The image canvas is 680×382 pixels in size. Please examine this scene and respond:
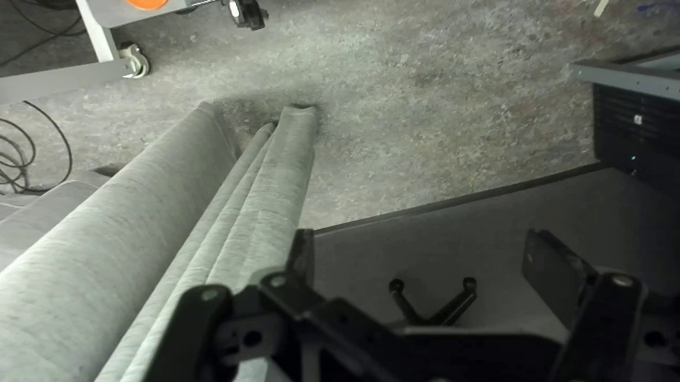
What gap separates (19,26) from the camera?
1.370 metres

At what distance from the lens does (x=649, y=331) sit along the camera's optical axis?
11.3cm

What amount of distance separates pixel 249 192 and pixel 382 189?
1.072 m

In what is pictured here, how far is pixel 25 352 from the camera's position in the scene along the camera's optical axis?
0.400m

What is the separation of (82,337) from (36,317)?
0.052 metres

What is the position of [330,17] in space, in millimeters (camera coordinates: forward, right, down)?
(1379, -40, -618)

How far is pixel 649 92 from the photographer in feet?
3.581

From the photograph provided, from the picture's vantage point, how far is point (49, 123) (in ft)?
4.987

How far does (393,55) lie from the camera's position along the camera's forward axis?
143.5cm

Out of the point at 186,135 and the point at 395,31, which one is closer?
the point at 186,135

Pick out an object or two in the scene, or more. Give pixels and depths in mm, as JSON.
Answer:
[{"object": "curtain", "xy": [122, 239], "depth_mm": 586}, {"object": "floor", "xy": [425, 132], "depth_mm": 1553}]

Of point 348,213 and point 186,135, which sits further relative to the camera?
point 348,213

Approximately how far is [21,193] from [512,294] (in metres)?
2.183

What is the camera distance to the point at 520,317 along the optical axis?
6.066ft

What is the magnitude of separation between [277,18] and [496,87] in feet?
2.806

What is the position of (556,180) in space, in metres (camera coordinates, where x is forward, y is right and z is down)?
(1.595, 0.877, -0.049)

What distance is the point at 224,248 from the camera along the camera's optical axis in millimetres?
476
